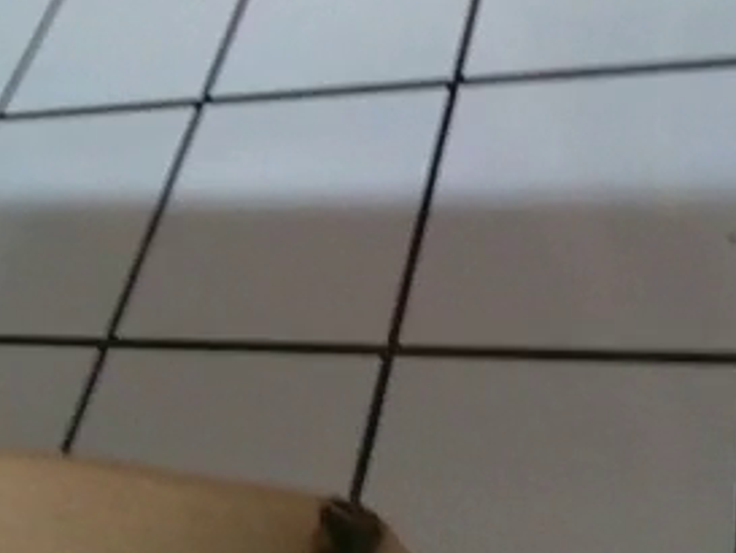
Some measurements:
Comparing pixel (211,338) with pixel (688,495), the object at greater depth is pixel (211,338).
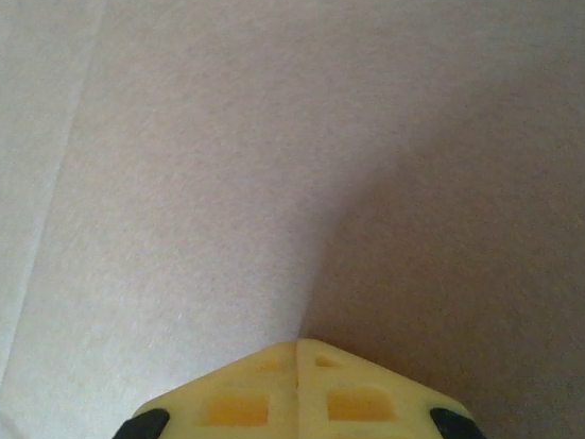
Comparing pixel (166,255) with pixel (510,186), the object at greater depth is pixel (166,255).
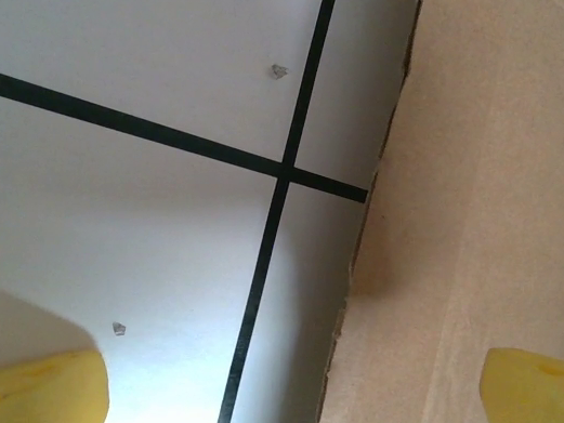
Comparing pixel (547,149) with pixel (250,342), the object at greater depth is pixel (547,149).
